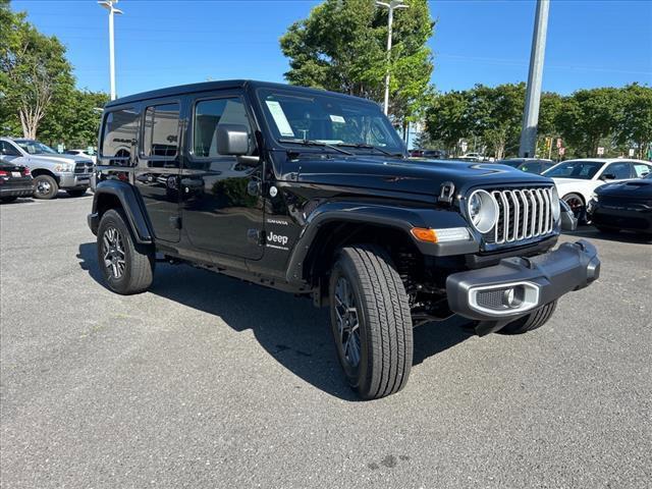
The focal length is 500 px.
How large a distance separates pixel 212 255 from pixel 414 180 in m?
1.96

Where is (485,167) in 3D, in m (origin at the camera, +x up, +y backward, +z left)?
(0.50, -3.24, -1.04)

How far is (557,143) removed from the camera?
4625 centimetres

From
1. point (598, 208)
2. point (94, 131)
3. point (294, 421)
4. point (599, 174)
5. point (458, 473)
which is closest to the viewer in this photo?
point (458, 473)

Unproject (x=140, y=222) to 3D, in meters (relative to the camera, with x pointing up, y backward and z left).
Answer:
(0.21, -4.71, 1.76)

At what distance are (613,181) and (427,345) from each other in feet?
27.9

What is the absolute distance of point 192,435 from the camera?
264 cm

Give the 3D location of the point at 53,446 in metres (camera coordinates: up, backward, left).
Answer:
(-1.03, -2.54, 1.39)

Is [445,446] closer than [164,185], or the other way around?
[445,446]

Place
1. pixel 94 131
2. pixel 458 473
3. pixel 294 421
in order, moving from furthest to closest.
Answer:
1. pixel 94 131
2. pixel 294 421
3. pixel 458 473

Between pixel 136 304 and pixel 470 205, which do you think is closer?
pixel 470 205

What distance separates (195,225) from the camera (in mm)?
4117

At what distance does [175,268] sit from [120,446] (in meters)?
3.97

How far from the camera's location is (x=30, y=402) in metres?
2.98

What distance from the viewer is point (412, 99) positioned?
2242 centimetres

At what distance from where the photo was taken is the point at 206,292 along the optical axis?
525 centimetres

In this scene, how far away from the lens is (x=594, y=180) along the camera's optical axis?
10539 mm

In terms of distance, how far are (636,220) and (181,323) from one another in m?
7.84

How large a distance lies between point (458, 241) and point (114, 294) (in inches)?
154

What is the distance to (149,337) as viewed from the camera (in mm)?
3992

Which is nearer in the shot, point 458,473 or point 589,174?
point 458,473

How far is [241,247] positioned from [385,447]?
1.82 metres

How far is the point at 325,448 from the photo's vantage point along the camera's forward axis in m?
2.52
